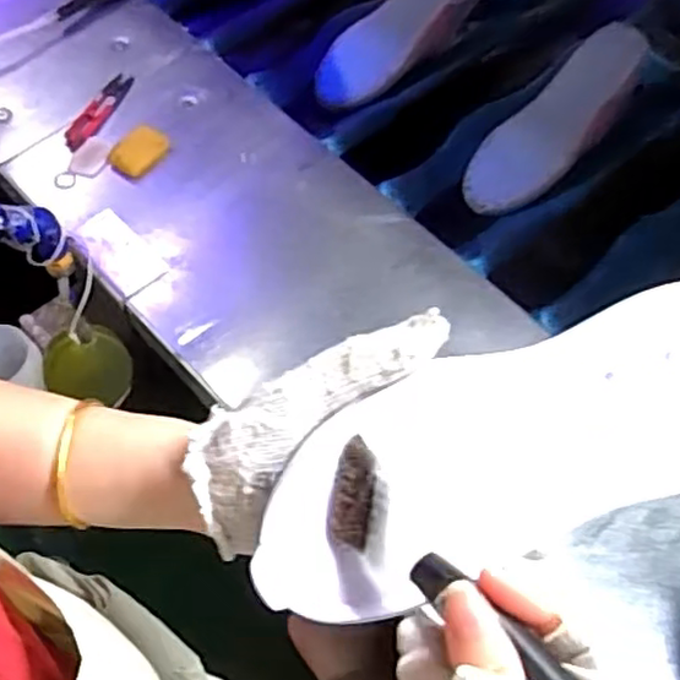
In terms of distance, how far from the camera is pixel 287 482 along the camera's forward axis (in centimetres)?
31.2

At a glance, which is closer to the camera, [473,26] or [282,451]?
[282,451]

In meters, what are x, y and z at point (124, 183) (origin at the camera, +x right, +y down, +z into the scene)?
(-0.195, -0.139, 0.709)

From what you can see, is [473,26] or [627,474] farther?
[473,26]

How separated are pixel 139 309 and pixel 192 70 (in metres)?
0.281

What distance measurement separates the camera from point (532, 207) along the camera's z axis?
79.9 cm

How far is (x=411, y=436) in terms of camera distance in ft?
1.059

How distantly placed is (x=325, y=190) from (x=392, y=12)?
0.891 ft

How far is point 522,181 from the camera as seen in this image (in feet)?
2.613

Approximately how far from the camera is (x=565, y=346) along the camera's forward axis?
1.084ft

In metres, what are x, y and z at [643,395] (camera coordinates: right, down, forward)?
(0.118, 0.023, 0.328)

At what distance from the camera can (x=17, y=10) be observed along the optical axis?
82.4 centimetres

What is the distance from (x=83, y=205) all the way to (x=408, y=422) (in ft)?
1.572

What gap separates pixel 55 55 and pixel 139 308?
31.6cm

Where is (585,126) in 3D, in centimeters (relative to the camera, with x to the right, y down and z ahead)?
(22.2, -19.3, 79.8)

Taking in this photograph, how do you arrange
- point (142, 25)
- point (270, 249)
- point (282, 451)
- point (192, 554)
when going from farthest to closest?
point (192, 554)
point (142, 25)
point (270, 249)
point (282, 451)

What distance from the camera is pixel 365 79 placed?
868mm

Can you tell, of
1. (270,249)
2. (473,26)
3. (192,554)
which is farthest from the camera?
(473,26)

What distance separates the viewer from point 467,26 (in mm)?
1032

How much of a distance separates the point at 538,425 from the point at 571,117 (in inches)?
21.77

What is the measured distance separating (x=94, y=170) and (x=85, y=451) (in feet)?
1.424

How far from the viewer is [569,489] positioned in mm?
322
